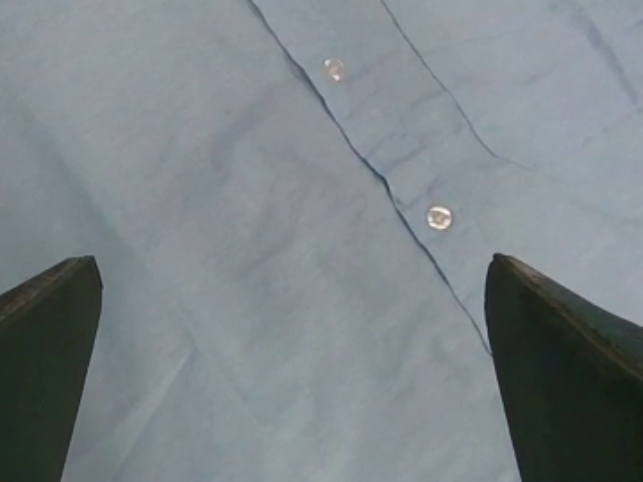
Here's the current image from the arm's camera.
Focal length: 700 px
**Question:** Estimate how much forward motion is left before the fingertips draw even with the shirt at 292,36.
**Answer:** Roughly 7.6 inches.

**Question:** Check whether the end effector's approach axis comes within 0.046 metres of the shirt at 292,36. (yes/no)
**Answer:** no

